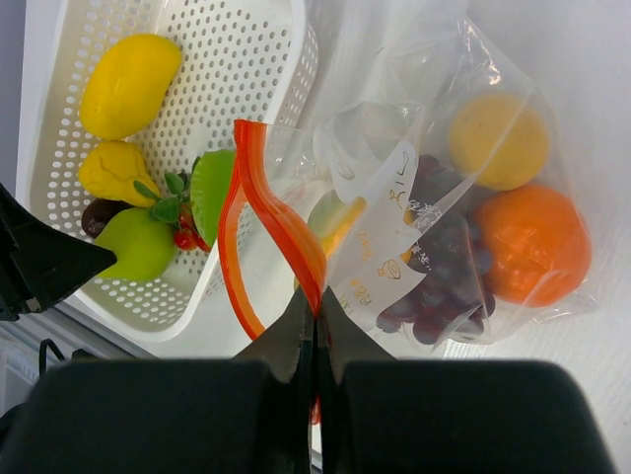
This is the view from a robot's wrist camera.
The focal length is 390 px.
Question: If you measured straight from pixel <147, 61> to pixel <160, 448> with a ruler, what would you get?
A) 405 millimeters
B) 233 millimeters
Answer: A

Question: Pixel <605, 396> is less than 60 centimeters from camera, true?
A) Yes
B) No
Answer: A

